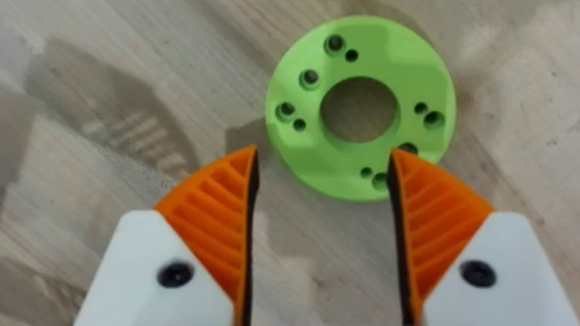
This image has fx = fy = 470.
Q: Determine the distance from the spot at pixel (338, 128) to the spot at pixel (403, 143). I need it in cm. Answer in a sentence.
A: The distance separating the spot at pixel (338, 128) and the spot at pixel (403, 143) is roughly 3.4 centimetres.
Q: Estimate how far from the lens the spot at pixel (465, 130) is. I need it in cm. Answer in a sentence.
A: From where the picture was taken, the spot at pixel (465, 130) is about 22.7 centimetres away.
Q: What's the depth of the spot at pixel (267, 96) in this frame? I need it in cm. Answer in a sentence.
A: From the lens, the spot at pixel (267, 96) is about 20.9 centimetres away.
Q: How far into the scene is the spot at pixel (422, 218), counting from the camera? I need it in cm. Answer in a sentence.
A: From the lens, the spot at pixel (422, 218) is about 13.8 centimetres away.
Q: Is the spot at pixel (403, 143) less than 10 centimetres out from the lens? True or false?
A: False.
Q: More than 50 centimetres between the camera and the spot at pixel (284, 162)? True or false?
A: False.
